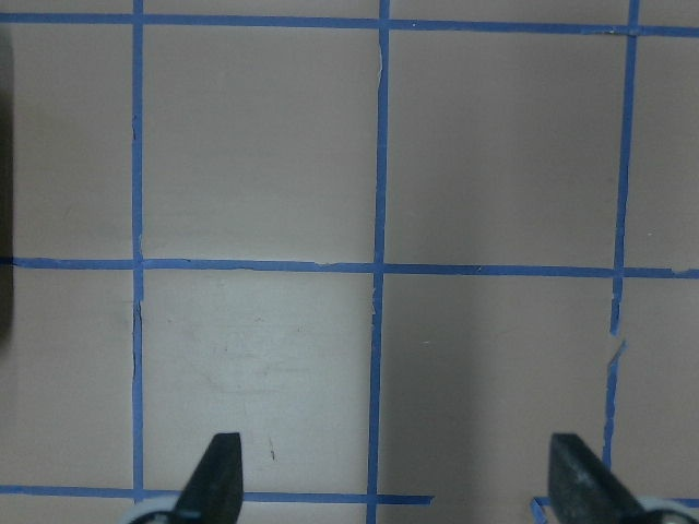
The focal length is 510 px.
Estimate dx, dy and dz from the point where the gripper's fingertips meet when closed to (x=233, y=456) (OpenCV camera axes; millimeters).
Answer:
(-44, -6, -25)

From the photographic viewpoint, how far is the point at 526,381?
0.513 meters

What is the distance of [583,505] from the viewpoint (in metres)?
0.123

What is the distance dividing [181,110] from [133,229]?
127mm

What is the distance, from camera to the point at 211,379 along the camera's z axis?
1.676 ft

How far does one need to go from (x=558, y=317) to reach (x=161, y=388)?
408 millimetres

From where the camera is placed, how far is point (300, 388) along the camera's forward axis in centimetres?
51.2

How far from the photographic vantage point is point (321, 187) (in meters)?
0.500

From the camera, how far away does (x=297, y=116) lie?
0.495 meters

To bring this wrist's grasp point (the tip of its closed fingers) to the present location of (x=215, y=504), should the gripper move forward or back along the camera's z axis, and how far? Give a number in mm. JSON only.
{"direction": "back", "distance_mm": 41}

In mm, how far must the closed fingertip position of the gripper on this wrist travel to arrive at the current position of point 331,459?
386

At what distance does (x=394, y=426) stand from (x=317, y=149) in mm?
290

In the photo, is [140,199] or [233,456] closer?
[233,456]

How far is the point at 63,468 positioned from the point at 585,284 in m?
0.563

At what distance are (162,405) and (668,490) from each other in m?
0.530

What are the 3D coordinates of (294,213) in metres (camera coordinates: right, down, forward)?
(-0.059, -0.047, 0.501)

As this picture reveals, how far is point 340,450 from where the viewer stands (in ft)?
1.694

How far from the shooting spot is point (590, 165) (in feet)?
1.638

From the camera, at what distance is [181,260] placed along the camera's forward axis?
0.503 meters

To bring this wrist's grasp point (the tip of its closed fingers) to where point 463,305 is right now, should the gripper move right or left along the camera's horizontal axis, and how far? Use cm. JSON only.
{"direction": "right", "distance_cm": 9.8}

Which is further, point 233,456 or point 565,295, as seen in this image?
point 565,295

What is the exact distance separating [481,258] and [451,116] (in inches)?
5.63

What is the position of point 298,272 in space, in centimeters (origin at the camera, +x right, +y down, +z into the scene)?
(-5.6, 1.1, 50.5)

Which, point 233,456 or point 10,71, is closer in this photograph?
point 233,456

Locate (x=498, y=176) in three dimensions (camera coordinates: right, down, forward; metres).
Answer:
(0.143, -0.084, 0.500)
